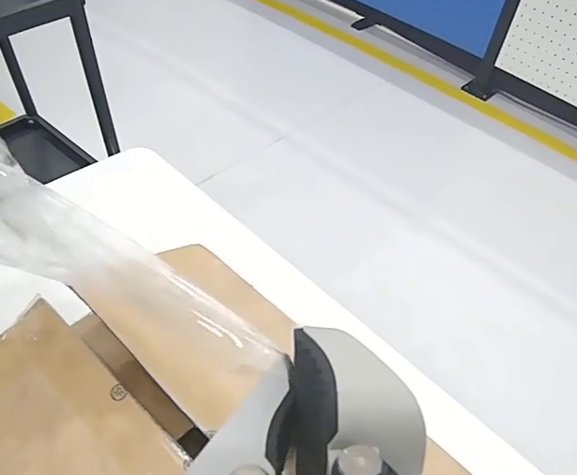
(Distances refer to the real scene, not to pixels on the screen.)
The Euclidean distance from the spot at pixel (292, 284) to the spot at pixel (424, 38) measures 2.09 m.
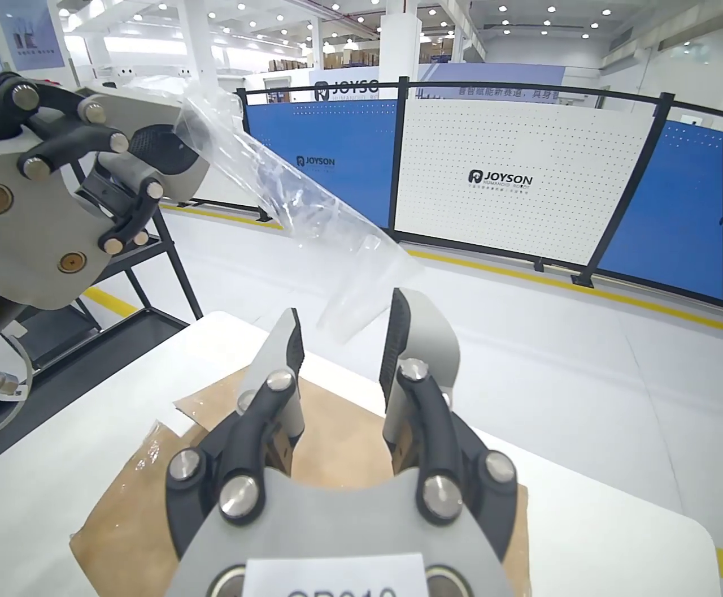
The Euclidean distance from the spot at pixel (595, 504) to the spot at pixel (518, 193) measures 1.99 m.
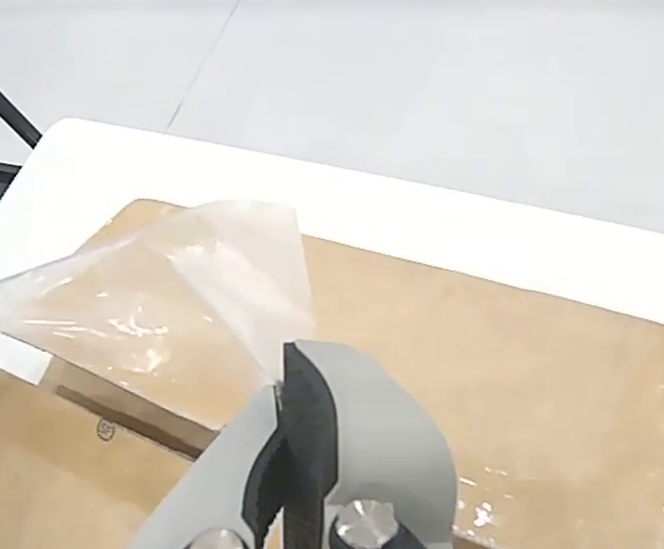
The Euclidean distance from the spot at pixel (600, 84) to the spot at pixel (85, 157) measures 0.97 m.
